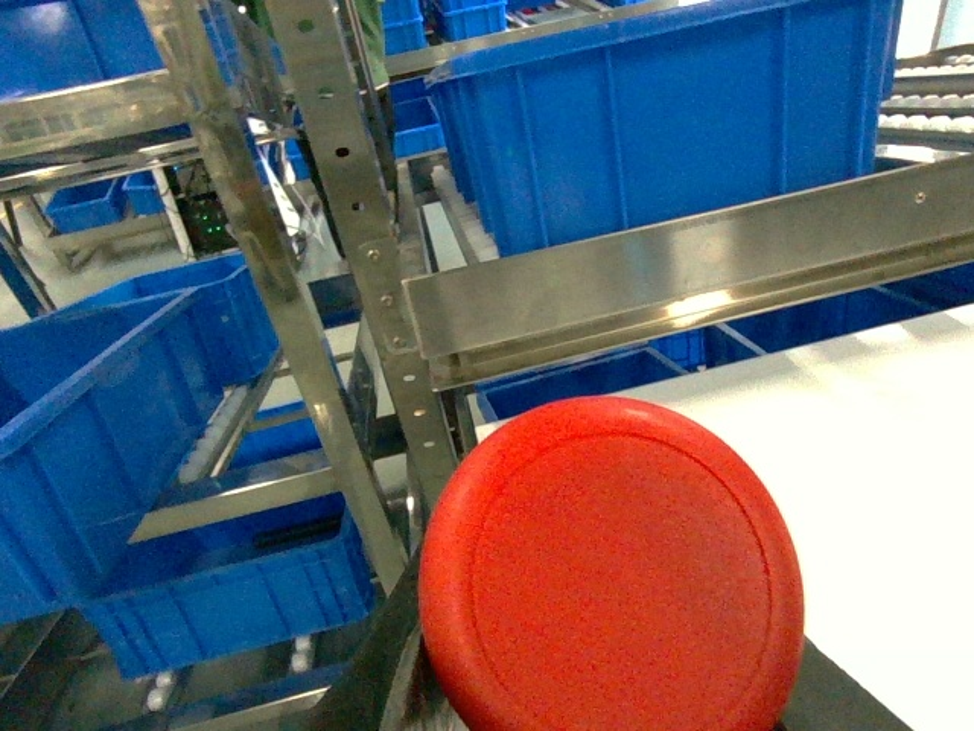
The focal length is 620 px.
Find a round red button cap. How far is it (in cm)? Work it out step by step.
Pixel: (611, 579)
Edges: (422, 564), (796, 564)
Size in pixels = 796 - 422 = 374 px
True size ~ 3.9 cm
Depth = focal length * true size / size in pixels = 620 * 3.9 / 374 = 6.5 cm
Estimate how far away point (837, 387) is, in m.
0.569
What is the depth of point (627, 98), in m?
0.452
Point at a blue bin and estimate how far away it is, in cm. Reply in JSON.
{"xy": [711, 105], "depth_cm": 46.3}
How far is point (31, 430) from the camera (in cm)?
48.4
